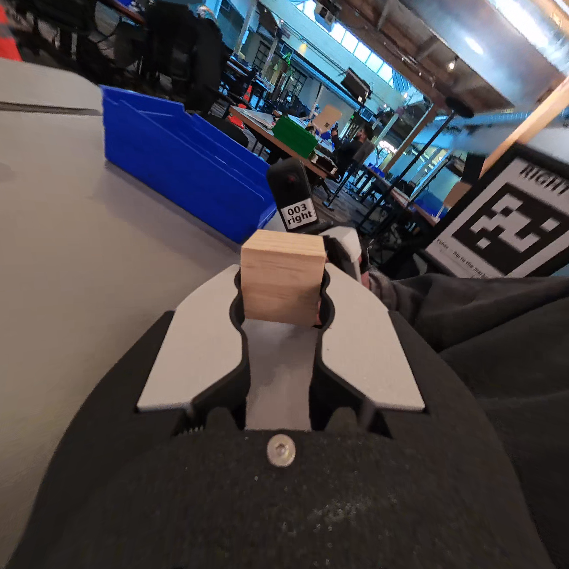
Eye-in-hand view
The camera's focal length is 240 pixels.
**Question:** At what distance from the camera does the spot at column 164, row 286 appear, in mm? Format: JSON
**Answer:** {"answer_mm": 287}

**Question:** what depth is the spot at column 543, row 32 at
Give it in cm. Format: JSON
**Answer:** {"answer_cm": 235.8}

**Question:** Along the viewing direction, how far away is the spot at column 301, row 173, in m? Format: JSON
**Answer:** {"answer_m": 0.273}

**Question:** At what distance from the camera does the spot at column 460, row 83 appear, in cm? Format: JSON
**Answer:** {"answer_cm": 473.9}

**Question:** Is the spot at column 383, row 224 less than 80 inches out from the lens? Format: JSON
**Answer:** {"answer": false}

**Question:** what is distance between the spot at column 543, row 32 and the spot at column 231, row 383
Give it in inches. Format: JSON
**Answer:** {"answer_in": 168.1}

